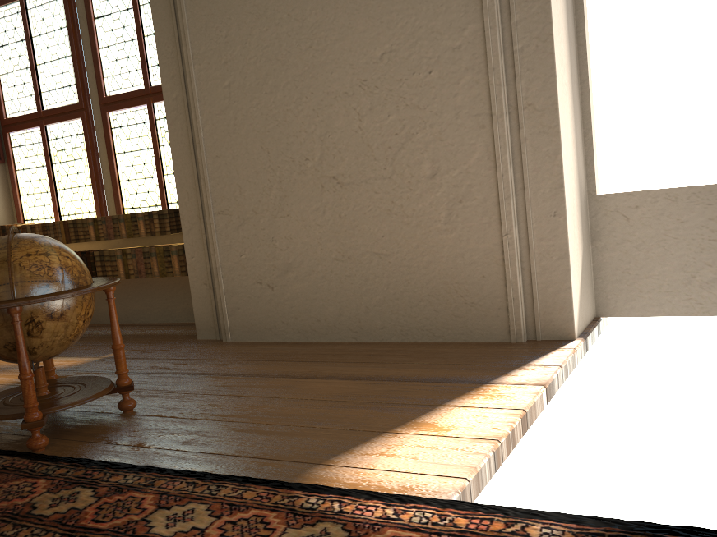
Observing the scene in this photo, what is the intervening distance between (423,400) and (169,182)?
5.30 metres

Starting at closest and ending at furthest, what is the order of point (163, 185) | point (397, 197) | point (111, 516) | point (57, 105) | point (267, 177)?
1. point (111, 516)
2. point (397, 197)
3. point (267, 177)
4. point (163, 185)
5. point (57, 105)

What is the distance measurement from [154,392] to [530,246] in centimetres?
330

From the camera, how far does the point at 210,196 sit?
24.4 ft

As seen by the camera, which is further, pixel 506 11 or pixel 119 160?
pixel 119 160

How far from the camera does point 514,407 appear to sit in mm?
4475

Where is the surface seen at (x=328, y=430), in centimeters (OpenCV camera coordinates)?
(-18, 99, 442)

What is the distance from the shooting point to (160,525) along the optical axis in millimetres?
3285

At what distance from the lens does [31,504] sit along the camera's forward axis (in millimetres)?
3687

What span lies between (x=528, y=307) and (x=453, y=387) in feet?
4.81

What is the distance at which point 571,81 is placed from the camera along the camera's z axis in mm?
6283

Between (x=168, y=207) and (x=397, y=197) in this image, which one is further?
(x=168, y=207)

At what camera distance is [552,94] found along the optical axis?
5.83 meters

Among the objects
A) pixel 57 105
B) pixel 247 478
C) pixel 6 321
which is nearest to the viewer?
pixel 247 478

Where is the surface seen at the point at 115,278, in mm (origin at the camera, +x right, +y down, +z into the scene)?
(-1764, 75, 5279)

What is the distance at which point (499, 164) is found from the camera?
6.00 metres

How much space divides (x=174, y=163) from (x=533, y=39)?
3883 millimetres

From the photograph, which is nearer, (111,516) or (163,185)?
(111,516)

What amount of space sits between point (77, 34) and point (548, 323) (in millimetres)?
6908

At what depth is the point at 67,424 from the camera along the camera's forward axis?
17.0ft

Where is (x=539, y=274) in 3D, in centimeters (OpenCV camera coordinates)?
(151, 5, 609)

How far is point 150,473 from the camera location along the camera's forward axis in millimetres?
3949

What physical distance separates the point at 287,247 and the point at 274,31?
6.64 ft
